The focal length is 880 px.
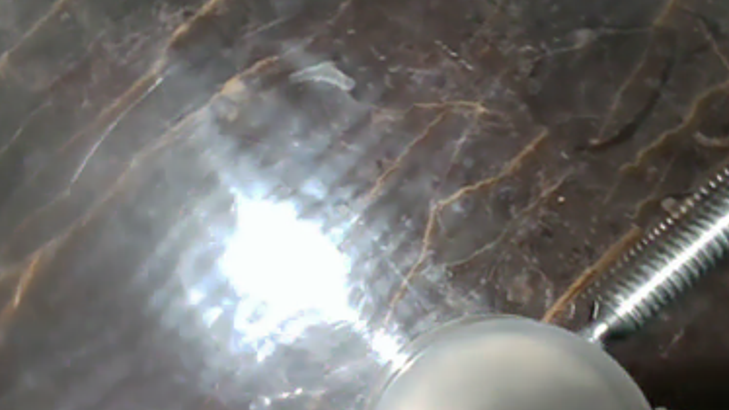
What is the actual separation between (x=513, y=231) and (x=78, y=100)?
14.4 centimetres

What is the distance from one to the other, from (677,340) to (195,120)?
16.4 cm

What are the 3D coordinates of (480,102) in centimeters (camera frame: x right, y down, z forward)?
(3.7, -3.2, 28.1)

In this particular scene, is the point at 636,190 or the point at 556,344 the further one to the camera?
the point at 636,190

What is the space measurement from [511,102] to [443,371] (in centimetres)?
11.4

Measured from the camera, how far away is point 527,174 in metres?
0.278

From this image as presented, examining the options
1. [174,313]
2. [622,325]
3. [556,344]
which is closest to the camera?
[556,344]

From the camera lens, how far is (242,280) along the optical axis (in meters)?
0.274

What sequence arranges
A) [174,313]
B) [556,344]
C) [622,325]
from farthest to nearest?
[174,313], [622,325], [556,344]

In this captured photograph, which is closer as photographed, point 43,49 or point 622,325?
point 622,325

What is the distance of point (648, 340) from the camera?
0.270 meters

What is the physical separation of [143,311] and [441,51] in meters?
0.125

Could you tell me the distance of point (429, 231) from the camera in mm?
276

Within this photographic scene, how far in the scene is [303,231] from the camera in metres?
0.276

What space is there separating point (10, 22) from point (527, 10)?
166 millimetres

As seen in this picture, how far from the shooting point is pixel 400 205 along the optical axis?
0.277m

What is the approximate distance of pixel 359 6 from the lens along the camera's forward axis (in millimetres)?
286

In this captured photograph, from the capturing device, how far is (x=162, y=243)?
10.84 inches

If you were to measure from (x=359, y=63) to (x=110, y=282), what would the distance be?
0.343ft

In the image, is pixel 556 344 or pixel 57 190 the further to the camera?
pixel 57 190

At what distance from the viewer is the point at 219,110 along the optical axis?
0.281 m

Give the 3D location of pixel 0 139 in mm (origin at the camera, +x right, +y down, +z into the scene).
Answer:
(-116, -21, 280)

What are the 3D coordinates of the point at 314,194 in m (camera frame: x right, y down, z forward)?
(-0.016, -0.003, 0.277)
